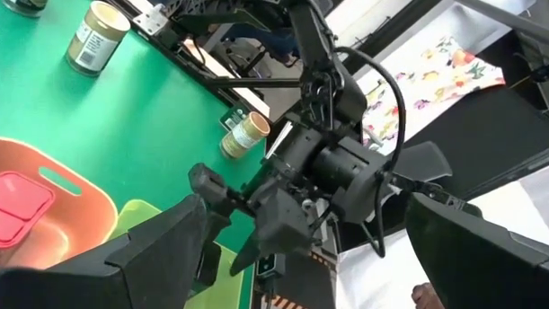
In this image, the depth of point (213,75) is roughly 31 in.
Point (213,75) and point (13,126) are 19 in apart.
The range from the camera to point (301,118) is 13 in.
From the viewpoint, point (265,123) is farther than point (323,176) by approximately 14 in.
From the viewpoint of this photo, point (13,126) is 15 in away.
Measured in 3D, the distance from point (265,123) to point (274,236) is 16 in.
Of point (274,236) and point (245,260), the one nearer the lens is point (274,236).
